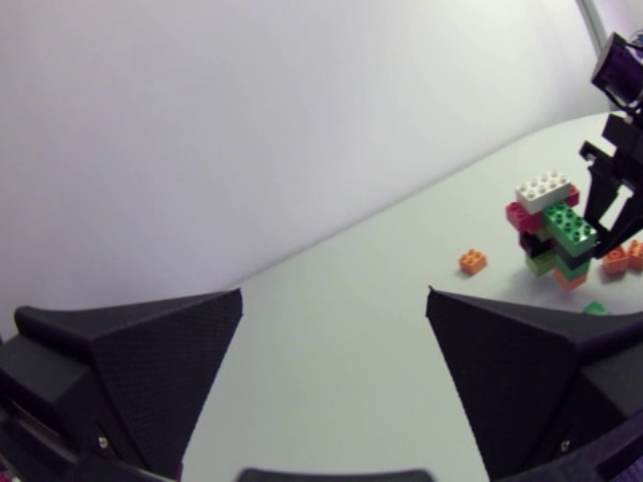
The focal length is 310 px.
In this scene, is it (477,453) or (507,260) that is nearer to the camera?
(477,453)

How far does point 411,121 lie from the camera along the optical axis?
74.2 cm

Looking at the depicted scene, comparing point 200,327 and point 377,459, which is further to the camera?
point 377,459

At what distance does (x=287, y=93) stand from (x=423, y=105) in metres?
0.367

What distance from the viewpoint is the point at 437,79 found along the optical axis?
71.1 cm

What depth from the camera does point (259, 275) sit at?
0.796 meters

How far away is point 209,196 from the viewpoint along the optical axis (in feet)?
2.414

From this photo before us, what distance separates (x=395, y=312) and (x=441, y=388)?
158 millimetres

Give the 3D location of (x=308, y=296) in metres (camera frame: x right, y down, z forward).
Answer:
(-0.025, 0.106, 0.577)

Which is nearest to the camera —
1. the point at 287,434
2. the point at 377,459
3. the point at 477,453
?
the point at 477,453

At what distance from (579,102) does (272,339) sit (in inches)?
52.45

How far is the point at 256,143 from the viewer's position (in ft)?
2.323

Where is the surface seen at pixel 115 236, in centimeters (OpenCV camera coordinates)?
(-58.9, -0.2, 72.9)

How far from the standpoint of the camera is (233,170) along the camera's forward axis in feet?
2.374

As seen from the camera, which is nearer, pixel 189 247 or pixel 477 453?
pixel 477 453

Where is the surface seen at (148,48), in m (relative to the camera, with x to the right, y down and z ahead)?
(-0.455, -0.480, 0.572)

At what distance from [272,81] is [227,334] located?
0.703 metres

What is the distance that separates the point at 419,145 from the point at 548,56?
677mm

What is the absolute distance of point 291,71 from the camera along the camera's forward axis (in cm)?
65.6

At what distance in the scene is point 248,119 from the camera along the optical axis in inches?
26.93

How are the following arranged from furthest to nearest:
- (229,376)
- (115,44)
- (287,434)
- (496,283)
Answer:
1. (115,44)
2. (229,376)
3. (496,283)
4. (287,434)

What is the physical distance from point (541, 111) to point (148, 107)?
48.27 inches

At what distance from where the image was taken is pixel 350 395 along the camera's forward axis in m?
0.323
